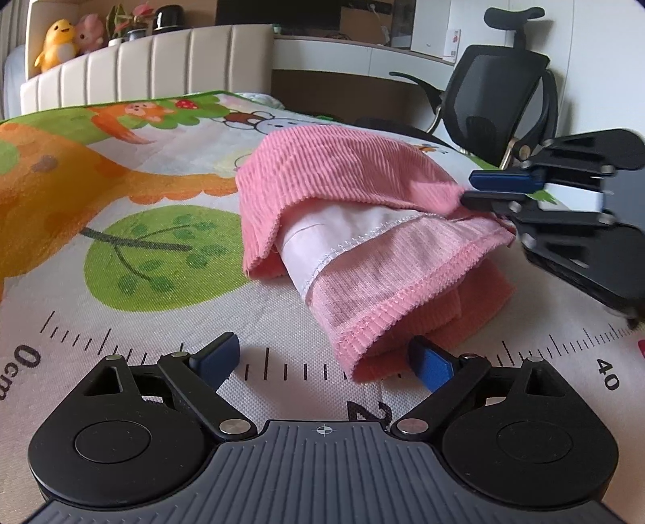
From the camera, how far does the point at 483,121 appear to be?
87.8 centimetres

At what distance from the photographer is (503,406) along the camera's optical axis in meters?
0.062

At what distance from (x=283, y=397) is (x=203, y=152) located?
0.355 metres

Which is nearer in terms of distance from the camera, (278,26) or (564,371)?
(564,371)

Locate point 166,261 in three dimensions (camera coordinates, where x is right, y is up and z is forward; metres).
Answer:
(-0.112, 0.005, 0.197)

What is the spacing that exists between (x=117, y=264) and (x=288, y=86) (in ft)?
5.478

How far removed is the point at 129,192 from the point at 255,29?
3.857 ft

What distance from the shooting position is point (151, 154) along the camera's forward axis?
340 millimetres

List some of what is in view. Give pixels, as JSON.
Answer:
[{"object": "pink garment", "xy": [355, 226]}]

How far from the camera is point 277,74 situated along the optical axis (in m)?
1.411

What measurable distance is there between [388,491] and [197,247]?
21.0 cm

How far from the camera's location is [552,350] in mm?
167

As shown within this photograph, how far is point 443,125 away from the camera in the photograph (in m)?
1.117

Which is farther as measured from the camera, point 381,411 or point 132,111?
point 132,111

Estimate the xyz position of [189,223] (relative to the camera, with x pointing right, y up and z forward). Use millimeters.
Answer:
(-113, 38, 238)

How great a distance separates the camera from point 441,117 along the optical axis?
106.2 centimetres

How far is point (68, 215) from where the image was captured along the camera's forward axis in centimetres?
20.0

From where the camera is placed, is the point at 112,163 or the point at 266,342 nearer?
the point at 266,342
